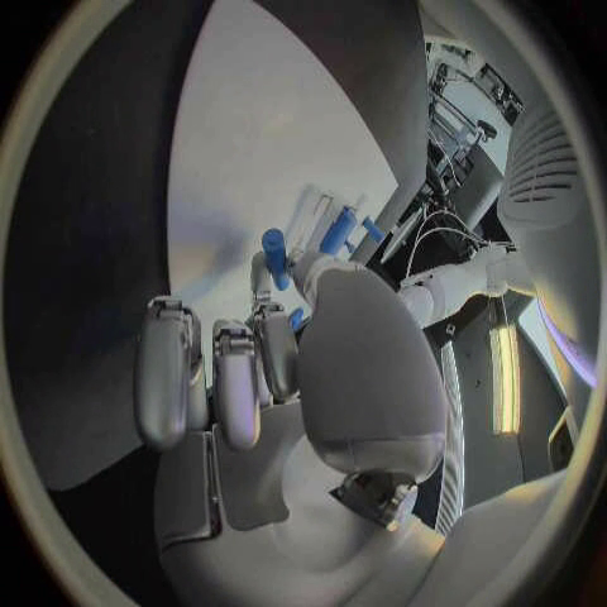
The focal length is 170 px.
### What's the range from the camera to pixel (423, 142) (cm)? Format: JSON
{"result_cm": 23.6}

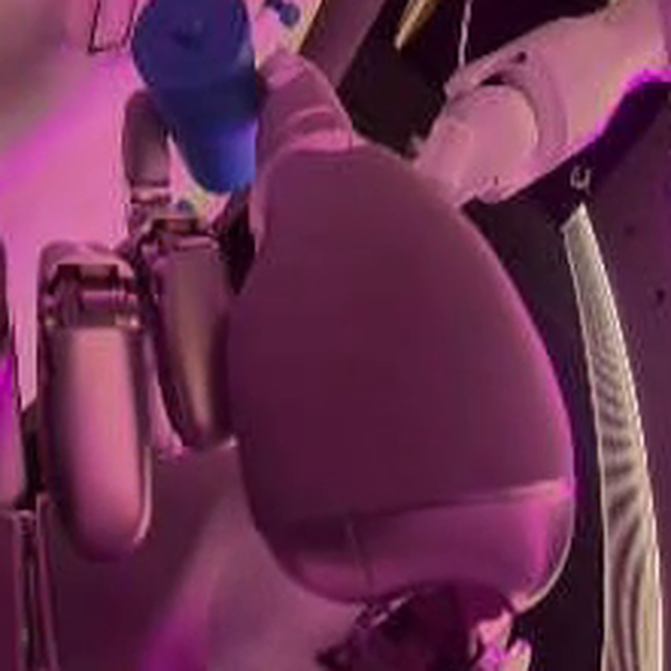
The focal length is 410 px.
### What's the range from the camera to pixel (532, 116) (cm)? Format: JSON
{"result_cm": 34.3}

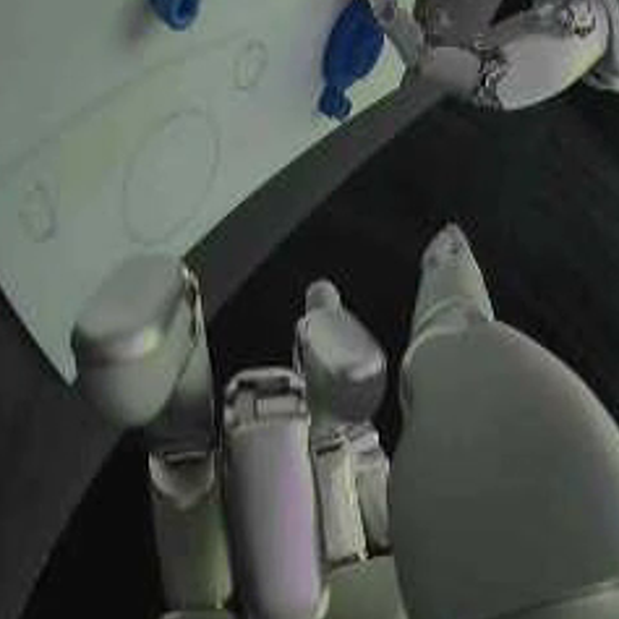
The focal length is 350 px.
### What's the range from the camera to pixel (212, 103) (cm)? Format: JSON
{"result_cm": 18.1}

